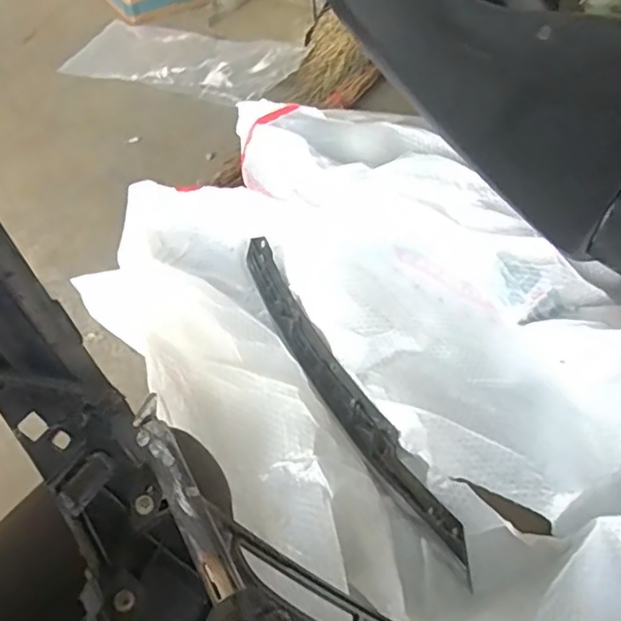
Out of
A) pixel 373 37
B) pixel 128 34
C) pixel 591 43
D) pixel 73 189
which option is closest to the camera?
pixel 591 43

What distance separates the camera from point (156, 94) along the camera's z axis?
1399mm

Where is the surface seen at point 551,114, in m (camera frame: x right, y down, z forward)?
(0.245, -0.200, 0.594)

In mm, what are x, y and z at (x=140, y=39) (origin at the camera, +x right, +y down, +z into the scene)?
(-443, -707, 1524)

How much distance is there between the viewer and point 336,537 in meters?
0.687

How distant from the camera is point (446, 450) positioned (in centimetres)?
76.7

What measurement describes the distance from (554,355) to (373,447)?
30.0 centimetres

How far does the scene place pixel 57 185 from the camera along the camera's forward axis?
45.53 inches

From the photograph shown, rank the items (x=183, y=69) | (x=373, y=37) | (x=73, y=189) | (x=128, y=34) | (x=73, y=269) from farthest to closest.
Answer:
(x=128, y=34), (x=183, y=69), (x=73, y=189), (x=73, y=269), (x=373, y=37)

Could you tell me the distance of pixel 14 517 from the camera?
352 mm

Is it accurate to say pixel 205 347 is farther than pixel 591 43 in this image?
Yes

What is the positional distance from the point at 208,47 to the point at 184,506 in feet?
4.724

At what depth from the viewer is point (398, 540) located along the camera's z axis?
29.22 inches

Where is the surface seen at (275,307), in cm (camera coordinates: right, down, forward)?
(-5.7, -0.5, 94.3)

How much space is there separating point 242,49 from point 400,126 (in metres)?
0.503

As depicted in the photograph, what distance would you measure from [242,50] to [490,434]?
3.618 ft

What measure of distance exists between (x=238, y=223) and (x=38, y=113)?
2.230 feet

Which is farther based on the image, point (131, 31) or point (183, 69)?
point (131, 31)

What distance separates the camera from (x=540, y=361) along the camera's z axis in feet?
2.849

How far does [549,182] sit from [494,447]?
34.8 centimetres

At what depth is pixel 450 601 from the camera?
68.8cm

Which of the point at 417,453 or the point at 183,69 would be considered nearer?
the point at 417,453

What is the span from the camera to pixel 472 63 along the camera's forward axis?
61.4 centimetres
